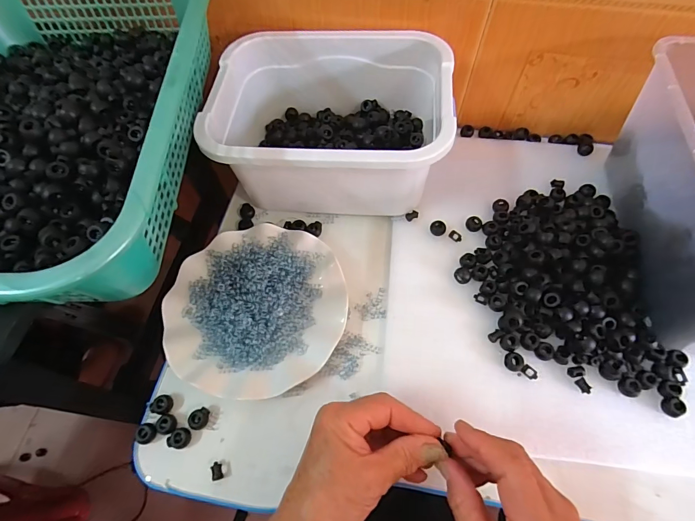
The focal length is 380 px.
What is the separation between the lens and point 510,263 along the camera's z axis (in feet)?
1.30

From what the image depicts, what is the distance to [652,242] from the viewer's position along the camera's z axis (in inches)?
14.57

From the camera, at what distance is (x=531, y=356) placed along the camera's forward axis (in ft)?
1.21

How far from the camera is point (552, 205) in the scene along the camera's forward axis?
425 millimetres

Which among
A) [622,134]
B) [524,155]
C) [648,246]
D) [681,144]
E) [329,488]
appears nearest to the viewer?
[329,488]

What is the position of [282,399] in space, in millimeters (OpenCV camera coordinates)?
(-62, 133, 362)

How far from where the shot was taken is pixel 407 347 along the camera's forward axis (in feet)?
1.25

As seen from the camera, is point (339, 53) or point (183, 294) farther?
point (339, 53)

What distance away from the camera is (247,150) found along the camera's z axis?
354 mm

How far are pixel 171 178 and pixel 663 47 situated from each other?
47.9cm

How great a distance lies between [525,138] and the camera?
0.51 m

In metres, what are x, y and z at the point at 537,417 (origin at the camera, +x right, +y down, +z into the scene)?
(0.174, 0.144, 0.348)

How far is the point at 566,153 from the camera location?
1.631 feet

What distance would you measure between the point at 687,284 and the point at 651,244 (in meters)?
0.06

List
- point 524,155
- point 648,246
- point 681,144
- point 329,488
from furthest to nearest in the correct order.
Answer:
point 524,155 > point 648,246 > point 681,144 > point 329,488

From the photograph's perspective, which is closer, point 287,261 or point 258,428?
point 258,428

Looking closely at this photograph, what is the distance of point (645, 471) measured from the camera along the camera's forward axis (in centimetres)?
32.9

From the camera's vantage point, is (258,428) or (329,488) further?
(258,428)

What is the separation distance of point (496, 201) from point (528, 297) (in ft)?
0.42

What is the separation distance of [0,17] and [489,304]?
61.6 centimetres

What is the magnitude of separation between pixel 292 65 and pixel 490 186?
0.28 m

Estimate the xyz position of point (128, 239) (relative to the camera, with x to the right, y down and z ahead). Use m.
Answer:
(-0.131, -0.013, 0.227)

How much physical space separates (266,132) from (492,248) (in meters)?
0.33
